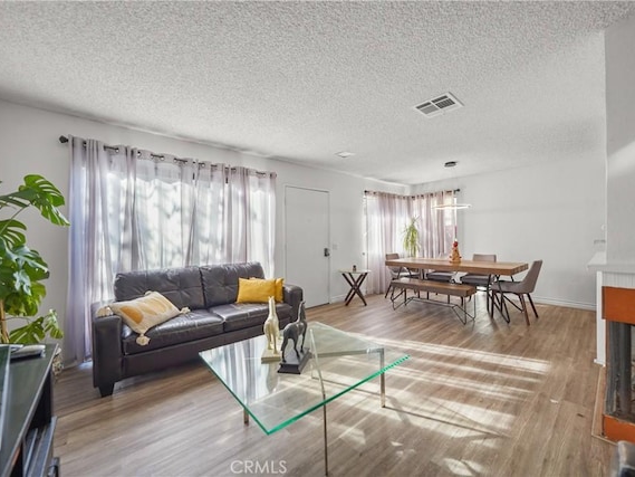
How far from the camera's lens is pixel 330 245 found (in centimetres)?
529

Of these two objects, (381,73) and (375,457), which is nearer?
(375,457)

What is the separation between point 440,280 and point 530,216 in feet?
6.82

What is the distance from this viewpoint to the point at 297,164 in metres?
4.81

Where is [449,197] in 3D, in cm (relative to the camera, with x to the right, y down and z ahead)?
(280, -87, 582)

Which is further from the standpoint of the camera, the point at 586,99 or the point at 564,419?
the point at 586,99

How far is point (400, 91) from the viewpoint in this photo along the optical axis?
7.74 feet

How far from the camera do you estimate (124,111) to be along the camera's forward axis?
9.23ft

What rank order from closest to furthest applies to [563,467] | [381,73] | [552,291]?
[563,467]
[381,73]
[552,291]

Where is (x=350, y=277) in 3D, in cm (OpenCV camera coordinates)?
(64, 73, 526)

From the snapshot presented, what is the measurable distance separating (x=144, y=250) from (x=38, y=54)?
6.19 feet

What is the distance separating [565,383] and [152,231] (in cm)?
426

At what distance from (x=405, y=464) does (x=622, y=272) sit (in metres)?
1.62

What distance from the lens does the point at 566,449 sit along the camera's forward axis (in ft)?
5.00

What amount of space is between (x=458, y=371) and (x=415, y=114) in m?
2.49

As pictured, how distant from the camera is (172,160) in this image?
347 cm

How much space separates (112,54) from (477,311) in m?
5.14

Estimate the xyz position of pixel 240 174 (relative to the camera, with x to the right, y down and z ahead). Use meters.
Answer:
(-1.05, -0.88, 3.97)

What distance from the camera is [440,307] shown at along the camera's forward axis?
4601mm

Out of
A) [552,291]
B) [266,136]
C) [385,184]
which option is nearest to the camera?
[266,136]

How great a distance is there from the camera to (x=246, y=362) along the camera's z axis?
1.91m

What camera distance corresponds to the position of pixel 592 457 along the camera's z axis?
4.77ft
